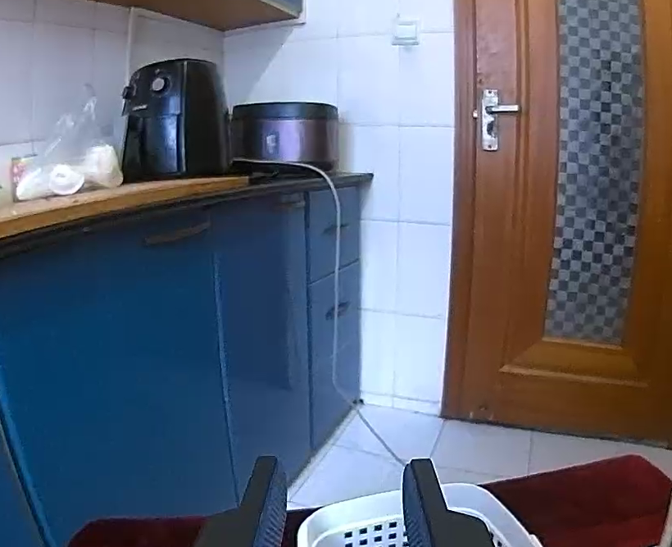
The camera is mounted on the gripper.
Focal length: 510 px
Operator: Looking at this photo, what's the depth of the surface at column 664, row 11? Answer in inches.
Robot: Its depth is about 42.9 in.
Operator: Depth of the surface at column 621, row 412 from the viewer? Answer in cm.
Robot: 137.5 cm or so.
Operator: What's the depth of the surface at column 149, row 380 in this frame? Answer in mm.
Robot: 736 mm from the camera.
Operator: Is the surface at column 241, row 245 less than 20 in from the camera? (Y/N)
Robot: N
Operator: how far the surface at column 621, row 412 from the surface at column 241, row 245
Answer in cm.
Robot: roughly 125.5 cm
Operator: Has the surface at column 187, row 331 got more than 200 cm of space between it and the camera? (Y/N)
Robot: N
